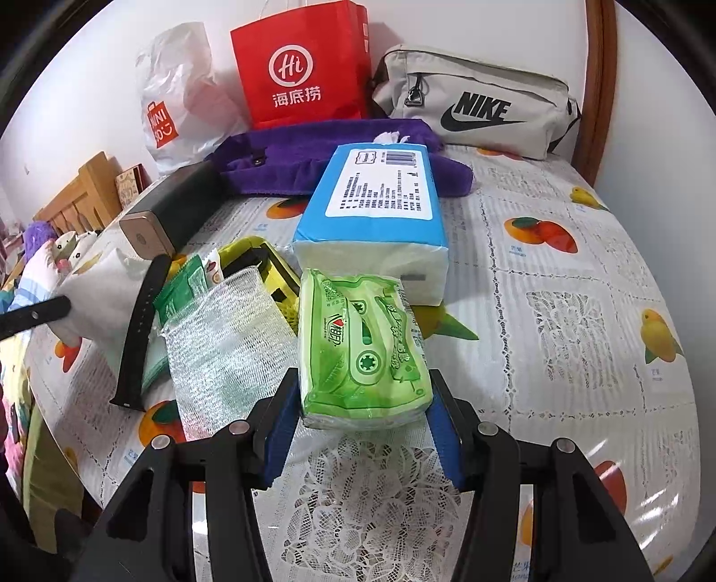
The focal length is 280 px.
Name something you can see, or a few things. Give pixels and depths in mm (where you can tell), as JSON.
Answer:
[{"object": "red bag", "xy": [304, 67]}, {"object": "Nike bag", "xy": [475, 103], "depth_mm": 323}, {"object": "Miniso bag", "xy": [179, 103], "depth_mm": 314}, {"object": "green tissue pack", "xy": [358, 349], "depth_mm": 106}, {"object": "blue tissue pack", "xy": [376, 202], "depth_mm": 162}, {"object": "purple towel", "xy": [287, 166], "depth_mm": 267}]

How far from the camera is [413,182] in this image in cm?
17.9

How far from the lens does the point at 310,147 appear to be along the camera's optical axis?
15.47 inches

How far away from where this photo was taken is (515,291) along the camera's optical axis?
18.4 cm

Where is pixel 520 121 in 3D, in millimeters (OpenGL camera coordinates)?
(254, 297, -321)

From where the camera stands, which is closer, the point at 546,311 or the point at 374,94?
the point at 546,311

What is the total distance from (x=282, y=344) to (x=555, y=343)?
172mm

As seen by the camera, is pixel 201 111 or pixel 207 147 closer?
pixel 201 111

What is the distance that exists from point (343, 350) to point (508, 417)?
9.9 centimetres

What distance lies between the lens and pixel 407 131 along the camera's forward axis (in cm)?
34.8

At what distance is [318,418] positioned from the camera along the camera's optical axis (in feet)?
0.309

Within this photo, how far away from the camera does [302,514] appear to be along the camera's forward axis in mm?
103

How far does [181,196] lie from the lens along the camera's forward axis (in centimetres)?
23.5

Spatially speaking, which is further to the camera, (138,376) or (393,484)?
(138,376)

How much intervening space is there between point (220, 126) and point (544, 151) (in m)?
0.610

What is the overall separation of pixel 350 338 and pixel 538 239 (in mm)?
219

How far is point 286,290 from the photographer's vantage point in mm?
173

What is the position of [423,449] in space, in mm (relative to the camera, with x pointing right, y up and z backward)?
(29, -72, -121)
